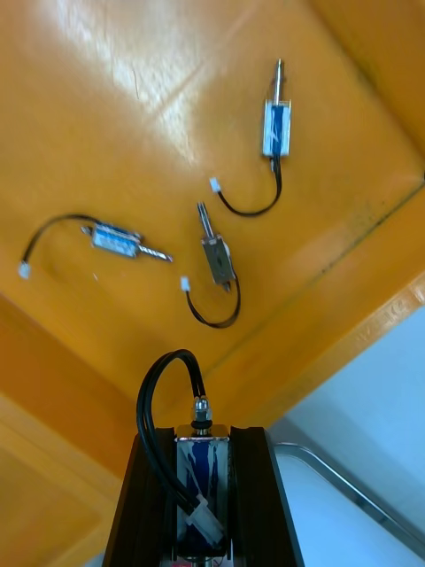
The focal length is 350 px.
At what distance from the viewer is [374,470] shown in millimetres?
298

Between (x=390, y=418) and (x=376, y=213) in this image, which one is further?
(x=390, y=418)

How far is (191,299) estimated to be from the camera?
24.8 centimetres

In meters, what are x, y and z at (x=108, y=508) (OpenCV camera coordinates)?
(-0.060, 0.147, 0.217)

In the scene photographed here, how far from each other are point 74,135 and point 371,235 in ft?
0.670

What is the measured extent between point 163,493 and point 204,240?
0.528ft

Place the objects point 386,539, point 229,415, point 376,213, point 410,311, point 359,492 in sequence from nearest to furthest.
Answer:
point 410,311 → point 229,415 → point 376,213 → point 359,492 → point 386,539

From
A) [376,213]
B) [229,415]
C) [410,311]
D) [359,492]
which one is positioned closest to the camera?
[410,311]

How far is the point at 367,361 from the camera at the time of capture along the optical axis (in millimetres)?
268

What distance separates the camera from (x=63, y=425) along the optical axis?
208 mm

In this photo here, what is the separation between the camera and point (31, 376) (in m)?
0.217

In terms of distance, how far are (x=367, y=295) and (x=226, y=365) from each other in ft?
0.369

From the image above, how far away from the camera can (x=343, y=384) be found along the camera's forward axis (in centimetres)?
27.3

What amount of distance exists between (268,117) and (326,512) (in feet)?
1.079

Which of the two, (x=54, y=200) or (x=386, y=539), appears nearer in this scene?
(x=54, y=200)

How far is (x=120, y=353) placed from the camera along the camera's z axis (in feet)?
0.850

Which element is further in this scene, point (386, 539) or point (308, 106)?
point (386, 539)

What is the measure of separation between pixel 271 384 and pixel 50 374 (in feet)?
0.476

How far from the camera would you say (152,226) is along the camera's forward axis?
23.3 centimetres

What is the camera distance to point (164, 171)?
22.2cm

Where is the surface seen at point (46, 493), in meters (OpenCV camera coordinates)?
(-0.134, 0.186, 0.293)

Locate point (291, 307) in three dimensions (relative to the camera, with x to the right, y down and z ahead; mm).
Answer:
(62, 23, 246)

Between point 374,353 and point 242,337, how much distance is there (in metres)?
0.104
